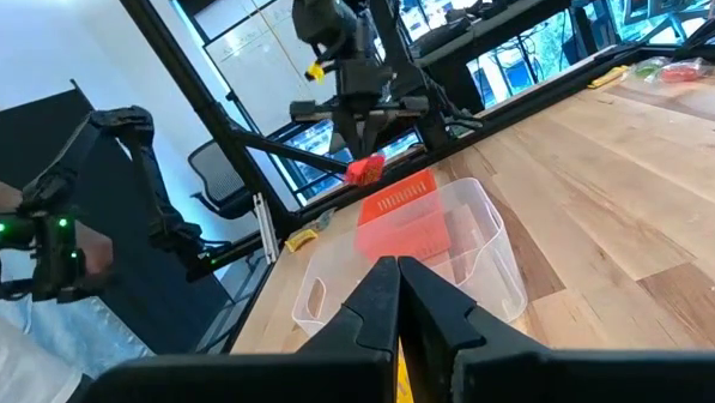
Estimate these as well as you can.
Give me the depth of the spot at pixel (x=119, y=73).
Approximately 2967 millimeters.

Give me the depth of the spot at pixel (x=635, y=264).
Approximately 297 millimeters.

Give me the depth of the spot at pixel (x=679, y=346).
Approximately 228 millimeters.

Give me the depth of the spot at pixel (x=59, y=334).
Approximately 1893 millimeters.

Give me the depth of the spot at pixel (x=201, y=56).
Approximately 3267 millimeters.

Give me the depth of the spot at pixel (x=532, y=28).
Approximately 1051 millimeters.

